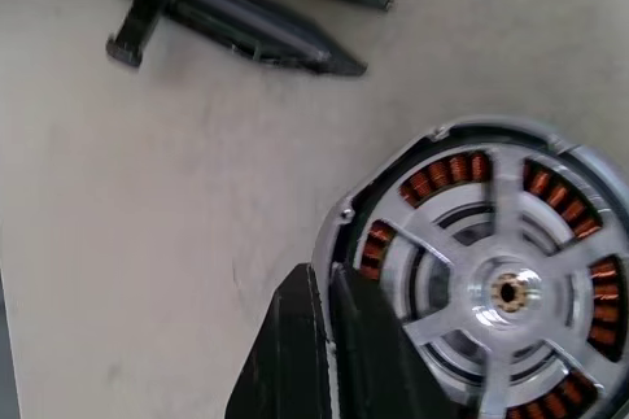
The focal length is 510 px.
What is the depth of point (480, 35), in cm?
18.5
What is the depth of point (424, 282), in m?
0.11
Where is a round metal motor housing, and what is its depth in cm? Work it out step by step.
Position in the image: (499, 235)
Edge pixels: (400, 152), (623, 413)
Size in pixels = √((623 − 400)² + (413 − 152)²) = 343 px
Actual size ≈ 7.0 cm
Distance = focal length × actual size / size in pixels = 510 × 7.0 / 343 = 10.4 cm
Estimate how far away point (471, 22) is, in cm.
18.7
